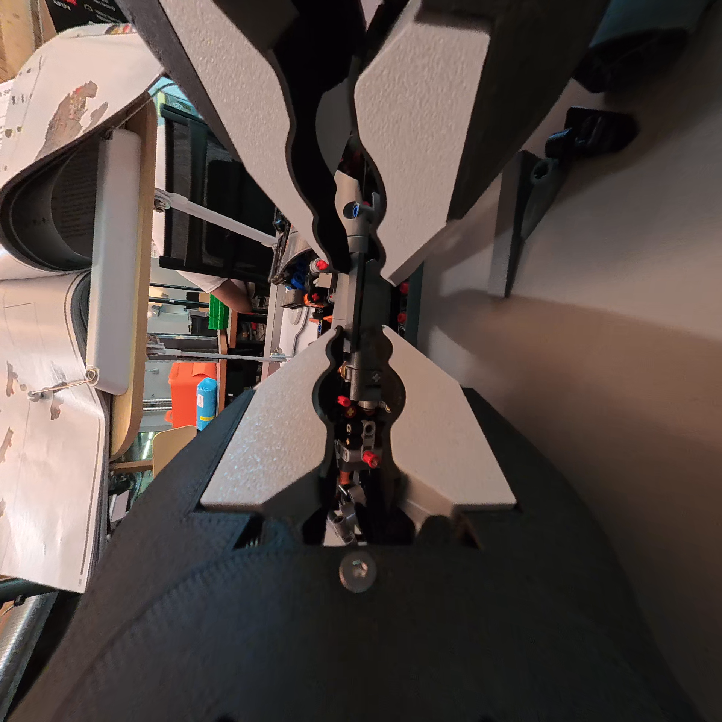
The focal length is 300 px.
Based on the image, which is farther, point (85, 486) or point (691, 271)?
point (85, 486)

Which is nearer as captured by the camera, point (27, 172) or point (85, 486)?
point (27, 172)

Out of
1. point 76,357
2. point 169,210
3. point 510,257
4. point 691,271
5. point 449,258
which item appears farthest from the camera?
point 169,210

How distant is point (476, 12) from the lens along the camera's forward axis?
0.045 meters

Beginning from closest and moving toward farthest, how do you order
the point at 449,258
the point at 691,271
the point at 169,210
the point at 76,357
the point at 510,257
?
the point at 691,271, the point at 510,257, the point at 449,258, the point at 76,357, the point at 169,210

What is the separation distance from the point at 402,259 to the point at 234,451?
0.081 m

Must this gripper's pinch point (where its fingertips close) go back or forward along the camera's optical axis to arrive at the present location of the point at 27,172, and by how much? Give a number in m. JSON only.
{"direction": "forward", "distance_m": 0.037}

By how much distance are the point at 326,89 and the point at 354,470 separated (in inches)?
5.97

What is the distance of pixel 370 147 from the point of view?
0.072 m

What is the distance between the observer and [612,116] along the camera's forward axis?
8.4cm

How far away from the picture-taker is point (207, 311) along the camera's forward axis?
360.0 cm

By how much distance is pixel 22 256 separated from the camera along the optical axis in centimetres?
19.9

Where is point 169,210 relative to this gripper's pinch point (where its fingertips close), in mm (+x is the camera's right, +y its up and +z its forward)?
(-571, 435, 753)

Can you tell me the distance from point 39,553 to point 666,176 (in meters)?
0.428

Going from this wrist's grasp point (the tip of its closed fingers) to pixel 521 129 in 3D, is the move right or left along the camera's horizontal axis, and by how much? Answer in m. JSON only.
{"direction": "right", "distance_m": 0.030}

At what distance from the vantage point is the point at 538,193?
100mm

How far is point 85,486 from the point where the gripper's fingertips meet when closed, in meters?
0.265

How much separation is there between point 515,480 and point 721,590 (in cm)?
4.9

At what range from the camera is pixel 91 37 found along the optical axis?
0.278m

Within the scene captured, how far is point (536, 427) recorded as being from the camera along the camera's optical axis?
0.104 metres

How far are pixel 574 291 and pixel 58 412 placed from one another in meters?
0.372

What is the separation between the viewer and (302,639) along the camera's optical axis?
0.138 feet

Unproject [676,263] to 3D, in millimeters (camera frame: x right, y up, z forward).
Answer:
(77, 24, 74)

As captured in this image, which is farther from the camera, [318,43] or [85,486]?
[85,486]

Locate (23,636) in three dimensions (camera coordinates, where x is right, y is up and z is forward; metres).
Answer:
(-3.903, -3.190, 3.503)

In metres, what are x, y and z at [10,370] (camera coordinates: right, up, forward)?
(-0.321, -0.009, 0.277)
